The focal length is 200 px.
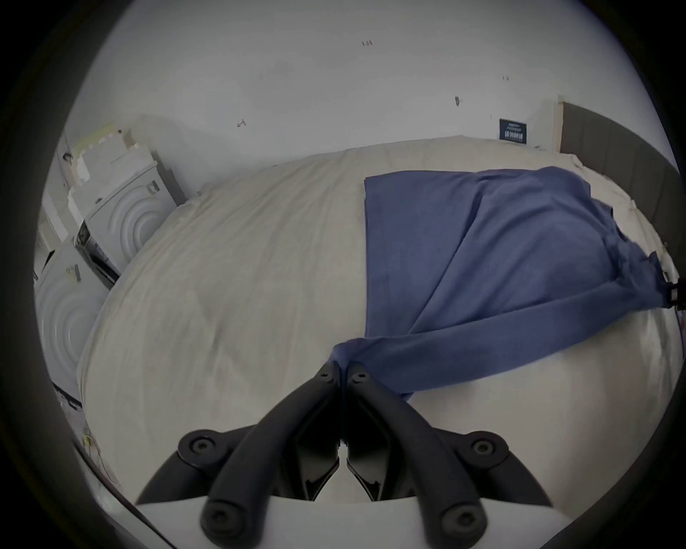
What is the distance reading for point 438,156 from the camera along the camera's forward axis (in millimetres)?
472

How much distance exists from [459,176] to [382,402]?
387mm

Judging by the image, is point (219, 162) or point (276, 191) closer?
point (276, 191)

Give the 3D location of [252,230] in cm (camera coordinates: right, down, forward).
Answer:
(-17.3, -8.7, 35.6)

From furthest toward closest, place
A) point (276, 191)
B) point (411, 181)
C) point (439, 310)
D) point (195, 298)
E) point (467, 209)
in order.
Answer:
1. point (276, 191)
2. point (411, 181)
3. point (195, 298)
4. point (467, 209)
5. point (439, 310)

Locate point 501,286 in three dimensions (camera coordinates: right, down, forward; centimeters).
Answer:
(15.3, 1.1, 15.7)

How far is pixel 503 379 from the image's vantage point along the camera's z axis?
0.116m

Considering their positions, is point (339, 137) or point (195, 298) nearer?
point (195, 298)

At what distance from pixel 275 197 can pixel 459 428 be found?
0.522 metres

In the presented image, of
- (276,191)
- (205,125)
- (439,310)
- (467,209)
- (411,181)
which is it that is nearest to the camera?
(439,310)

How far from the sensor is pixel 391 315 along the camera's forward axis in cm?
17.5

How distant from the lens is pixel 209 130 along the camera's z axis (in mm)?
710

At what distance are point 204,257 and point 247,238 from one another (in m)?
0.103

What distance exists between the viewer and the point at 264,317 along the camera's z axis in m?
0.209

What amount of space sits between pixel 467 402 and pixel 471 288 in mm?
101

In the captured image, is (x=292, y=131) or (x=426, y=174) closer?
(x=426, y=174)

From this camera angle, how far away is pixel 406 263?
0.692 ft

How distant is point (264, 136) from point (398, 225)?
2.927 feet

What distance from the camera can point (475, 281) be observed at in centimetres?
16.9

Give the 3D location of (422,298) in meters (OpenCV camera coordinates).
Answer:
(0.073, 0.021, 0.178)

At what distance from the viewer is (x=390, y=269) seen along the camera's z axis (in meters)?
0.211

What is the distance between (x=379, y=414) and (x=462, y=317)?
125 mm

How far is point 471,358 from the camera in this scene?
0.126 meters
